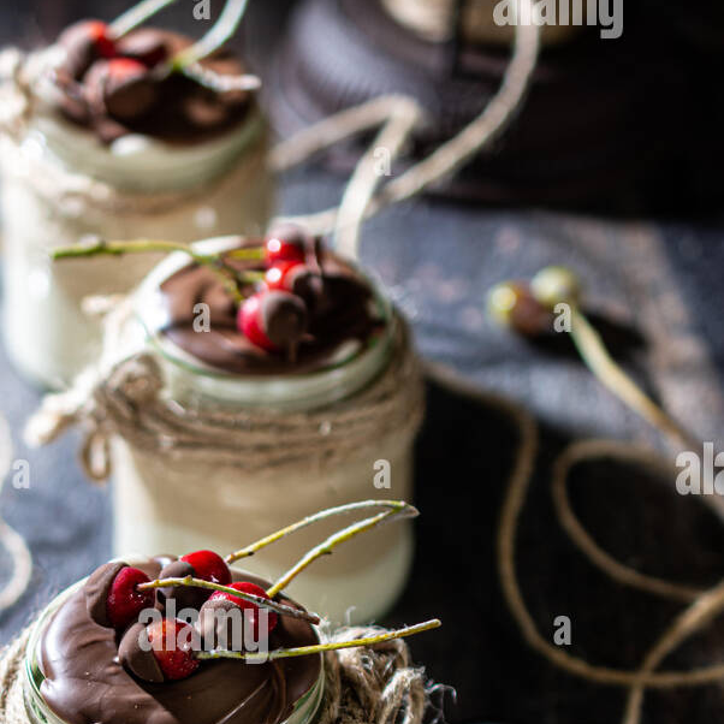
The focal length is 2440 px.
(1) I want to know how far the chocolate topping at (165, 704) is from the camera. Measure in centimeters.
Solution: Estimated at 47 cm.
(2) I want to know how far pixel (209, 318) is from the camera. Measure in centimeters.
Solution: Estimated at 56 cm.
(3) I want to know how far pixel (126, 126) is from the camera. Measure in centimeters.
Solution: Estimated at 61 cm.
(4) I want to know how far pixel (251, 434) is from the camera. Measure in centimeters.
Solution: Estimated at 55 cm.
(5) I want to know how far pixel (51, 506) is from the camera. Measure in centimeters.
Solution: Estimated at 64 cm.
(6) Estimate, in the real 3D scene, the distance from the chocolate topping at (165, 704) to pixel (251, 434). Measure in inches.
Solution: Around 4 in.
